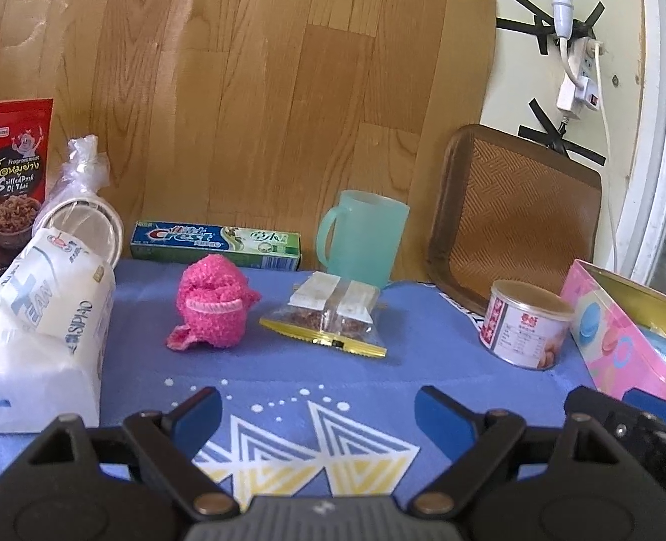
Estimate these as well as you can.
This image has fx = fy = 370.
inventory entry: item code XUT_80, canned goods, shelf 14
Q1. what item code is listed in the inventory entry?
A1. XUT_80

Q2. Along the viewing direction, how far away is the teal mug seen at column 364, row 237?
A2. 40.1 centimeters

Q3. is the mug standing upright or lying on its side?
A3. standing upright

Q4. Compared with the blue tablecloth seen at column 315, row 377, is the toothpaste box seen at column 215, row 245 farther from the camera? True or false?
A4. true

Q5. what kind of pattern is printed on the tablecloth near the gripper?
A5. it has white and yellow triangles made of nested lines, with white dots above them.

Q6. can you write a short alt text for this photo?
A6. a robot gripper faces a blue-covered table holding a mug, a toothpaste box, a fuzzy pink bundle and some packaged goods.

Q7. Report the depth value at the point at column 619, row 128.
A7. 53.6 centimeters

